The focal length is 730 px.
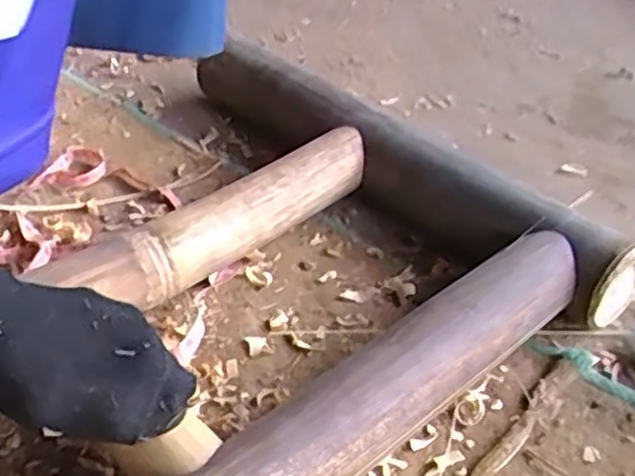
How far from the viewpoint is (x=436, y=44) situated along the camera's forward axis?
0.937 meters

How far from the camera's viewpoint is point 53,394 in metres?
0.392

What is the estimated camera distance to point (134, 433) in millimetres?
397

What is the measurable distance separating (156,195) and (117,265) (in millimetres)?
165

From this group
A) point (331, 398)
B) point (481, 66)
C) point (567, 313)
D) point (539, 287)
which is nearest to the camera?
point (331, 398)

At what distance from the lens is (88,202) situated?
0.659 m

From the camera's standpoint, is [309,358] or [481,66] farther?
[481,66]

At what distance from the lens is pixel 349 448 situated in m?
0.412

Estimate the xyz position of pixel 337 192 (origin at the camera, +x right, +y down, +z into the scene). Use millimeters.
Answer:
(17, -39, 637)

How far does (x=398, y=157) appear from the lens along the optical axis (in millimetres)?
617

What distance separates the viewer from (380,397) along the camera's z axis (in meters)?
0.430

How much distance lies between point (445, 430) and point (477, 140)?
0.398 m

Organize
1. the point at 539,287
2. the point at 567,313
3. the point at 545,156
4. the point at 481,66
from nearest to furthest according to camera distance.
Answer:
1. the point at 539,287
2. the point at 567,313
3. the point at 545,156
4. the point at 481,66

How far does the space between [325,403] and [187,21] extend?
0.225m

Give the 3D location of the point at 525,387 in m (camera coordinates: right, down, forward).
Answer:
(0.147, 0.106, 0.514)

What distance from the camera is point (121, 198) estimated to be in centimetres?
66.7

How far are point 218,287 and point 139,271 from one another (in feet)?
0.259

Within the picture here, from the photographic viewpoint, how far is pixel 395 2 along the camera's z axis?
3.465 ft

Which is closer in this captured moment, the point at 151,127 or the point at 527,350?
the point at 527,350

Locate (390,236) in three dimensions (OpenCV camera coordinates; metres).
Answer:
(0.064, -0.001, 0.642)

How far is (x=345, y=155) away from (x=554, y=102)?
0.324m

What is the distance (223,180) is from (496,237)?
26.7 centimetres
